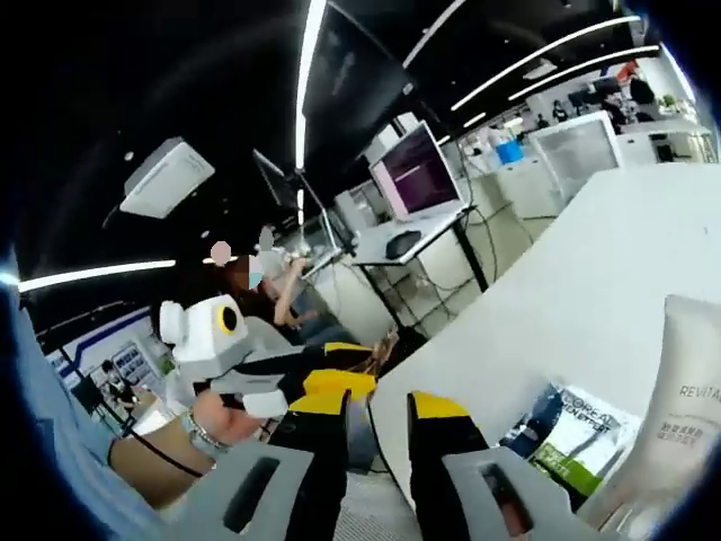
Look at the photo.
In this photo, of the spot at (534, 201) and the spot at (568, 362), the one closer to the camera is the spot at (568, 362).
Between the spot at (508, 145) and the spot at (534, 397), the one more in the foreground is the spot at (534, 397).
distance from the spot at (420, 411) to the spot at (381, 435) is roughly 24 cm
The spot at (420, 411) is at a depth of 8 cm.
